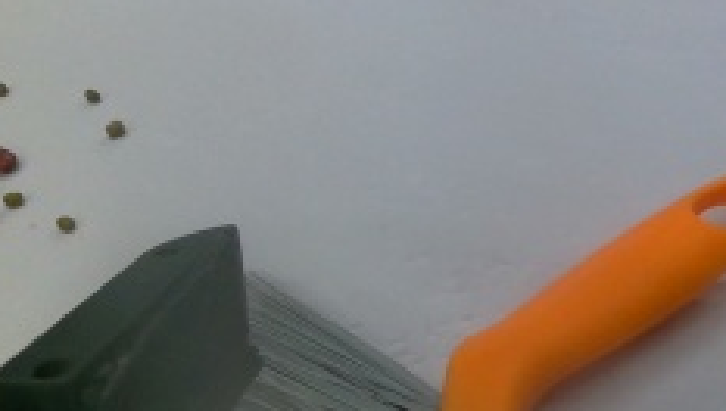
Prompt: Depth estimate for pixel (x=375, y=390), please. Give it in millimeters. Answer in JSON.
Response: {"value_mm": 156}

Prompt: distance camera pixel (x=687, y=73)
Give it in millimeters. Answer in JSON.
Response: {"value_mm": 240}

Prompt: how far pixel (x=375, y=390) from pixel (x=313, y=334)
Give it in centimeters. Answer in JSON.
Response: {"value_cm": 2.3}

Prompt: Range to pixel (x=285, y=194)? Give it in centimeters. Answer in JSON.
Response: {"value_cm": 21.0}

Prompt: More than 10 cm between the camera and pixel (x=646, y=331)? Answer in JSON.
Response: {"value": true}

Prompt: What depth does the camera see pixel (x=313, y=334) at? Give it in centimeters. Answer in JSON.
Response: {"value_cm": 17.0}

